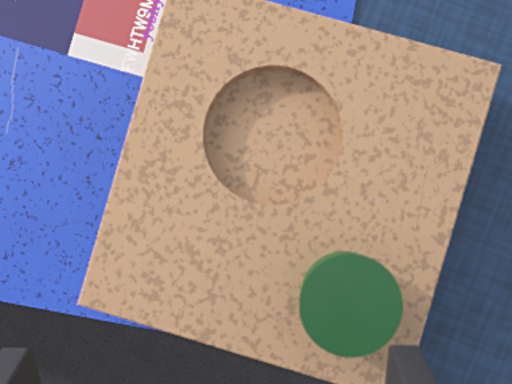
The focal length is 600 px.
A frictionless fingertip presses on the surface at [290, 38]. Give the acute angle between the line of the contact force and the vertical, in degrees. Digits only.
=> 0
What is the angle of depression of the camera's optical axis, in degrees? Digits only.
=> 83
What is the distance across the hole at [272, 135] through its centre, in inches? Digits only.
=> 1.6
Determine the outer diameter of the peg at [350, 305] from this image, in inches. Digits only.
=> 1.0
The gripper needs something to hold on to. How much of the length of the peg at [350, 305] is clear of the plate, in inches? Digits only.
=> 1.1
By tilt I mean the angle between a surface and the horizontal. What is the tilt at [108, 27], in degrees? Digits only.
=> 0
